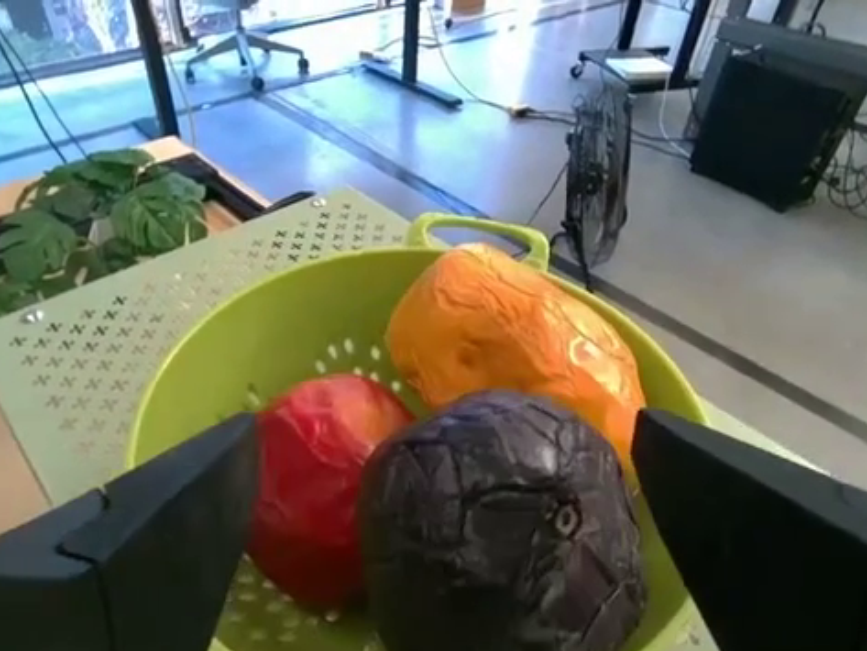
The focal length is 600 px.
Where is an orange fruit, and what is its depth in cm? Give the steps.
Location: (521, 340)
Edge pixels: (397, 307), (643, 387)
Size in the image = sqrt((643 - 397)^2 + (387 - 307)^2) = 259 px
Actual size: about 7.5 cm
Distance from the camera = focal length * actual size / size in the image = 600 * 7.5 / 259 = 17.4 cm
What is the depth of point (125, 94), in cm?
304.6
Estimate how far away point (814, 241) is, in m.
2.267
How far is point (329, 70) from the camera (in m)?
3.541
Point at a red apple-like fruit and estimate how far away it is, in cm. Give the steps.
Location: (308, 486)
Edge pixels: (283, 591), (346, 374)
Size in the image = sqrt((346 - 283)^2 + (591 - 374)^2) = 226 px
Actual size: about 5.9 cm
Distance from the camera = focal length * actual size / size in the image = 600 * 5.9 / 226 = 15.7 cm
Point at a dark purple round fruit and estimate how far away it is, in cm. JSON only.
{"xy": [501, 523], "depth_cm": 10.1}
